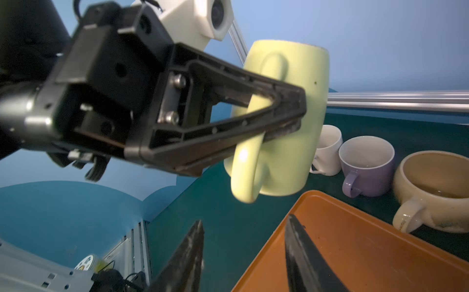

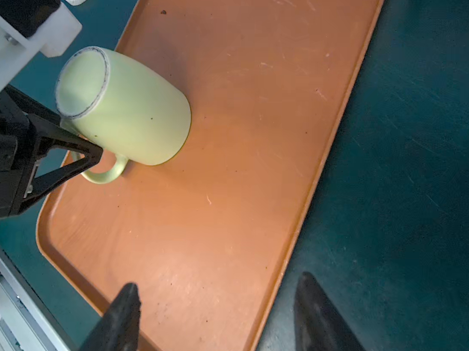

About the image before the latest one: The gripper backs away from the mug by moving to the left.
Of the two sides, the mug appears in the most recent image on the left.
